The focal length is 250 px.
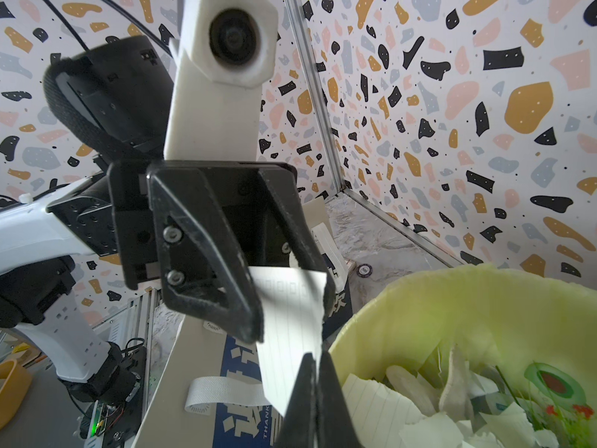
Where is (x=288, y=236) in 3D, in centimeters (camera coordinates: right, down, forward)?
(-0.4, 0.6, 11.8)

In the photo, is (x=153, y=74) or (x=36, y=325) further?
(x=36, y=325)

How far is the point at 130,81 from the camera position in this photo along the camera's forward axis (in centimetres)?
15.9

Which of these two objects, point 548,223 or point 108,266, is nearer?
point 548,223

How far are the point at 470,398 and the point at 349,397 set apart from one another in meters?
0.13

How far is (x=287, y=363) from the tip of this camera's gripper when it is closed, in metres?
0.02

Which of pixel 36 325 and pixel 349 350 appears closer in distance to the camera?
pixel 349 350

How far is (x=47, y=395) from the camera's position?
0.68 m

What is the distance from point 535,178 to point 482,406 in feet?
1.01

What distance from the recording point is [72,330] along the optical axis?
1.495 feet

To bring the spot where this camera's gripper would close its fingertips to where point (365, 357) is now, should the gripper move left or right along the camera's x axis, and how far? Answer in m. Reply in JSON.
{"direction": "right", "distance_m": 0.053}

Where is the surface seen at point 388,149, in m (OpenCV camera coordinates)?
(0.231, -0.179, 0.623)

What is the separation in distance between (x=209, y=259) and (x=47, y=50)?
771mm

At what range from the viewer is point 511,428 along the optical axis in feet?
0.68

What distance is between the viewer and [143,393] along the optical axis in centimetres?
58.1

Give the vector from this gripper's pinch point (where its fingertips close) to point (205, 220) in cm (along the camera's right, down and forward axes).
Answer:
(-4.2, -5.1, 0.2)

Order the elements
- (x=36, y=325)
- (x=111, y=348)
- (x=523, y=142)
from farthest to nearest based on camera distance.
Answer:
(x=111, y=348)
(x=36, y=325)
(x=523, y=142)

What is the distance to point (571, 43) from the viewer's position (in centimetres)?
25.3

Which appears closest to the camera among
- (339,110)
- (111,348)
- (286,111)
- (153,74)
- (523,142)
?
(153,74)

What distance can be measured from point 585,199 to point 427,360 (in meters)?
0.30

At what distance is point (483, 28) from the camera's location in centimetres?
32.0

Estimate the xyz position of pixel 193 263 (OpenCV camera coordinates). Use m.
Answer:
(-0.048, 0.017, 0.122)

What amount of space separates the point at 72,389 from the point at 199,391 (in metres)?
0.41

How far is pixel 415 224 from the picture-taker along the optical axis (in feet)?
2.20

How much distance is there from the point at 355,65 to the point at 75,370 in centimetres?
81.0

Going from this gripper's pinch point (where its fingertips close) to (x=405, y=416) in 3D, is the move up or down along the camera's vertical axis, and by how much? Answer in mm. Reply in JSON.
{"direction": "down", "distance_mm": 100}

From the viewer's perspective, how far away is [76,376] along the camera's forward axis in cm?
49.3
